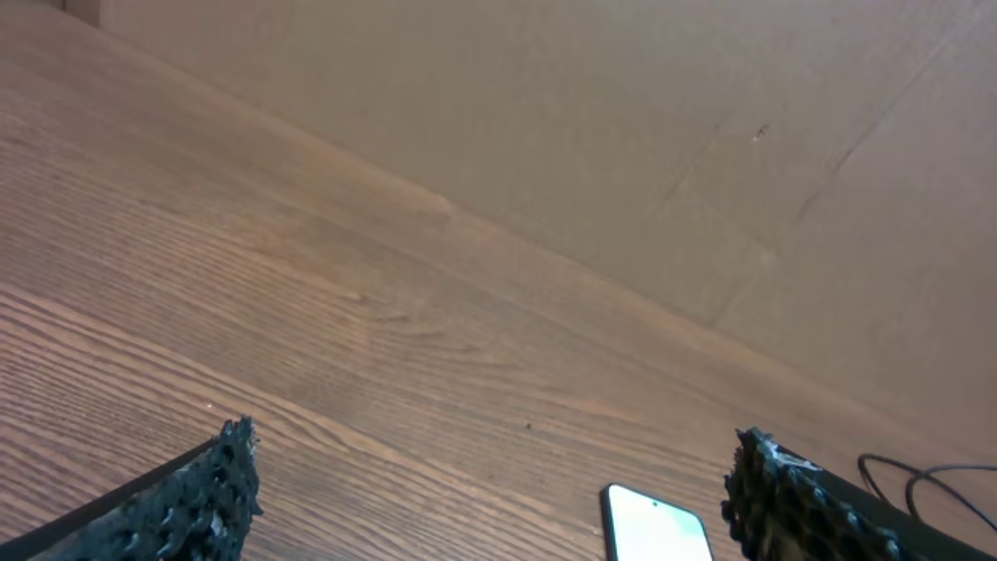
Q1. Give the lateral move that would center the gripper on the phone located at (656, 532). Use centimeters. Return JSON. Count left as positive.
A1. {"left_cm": -10.0}

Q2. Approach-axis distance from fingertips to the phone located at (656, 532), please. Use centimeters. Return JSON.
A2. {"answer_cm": 14.7}

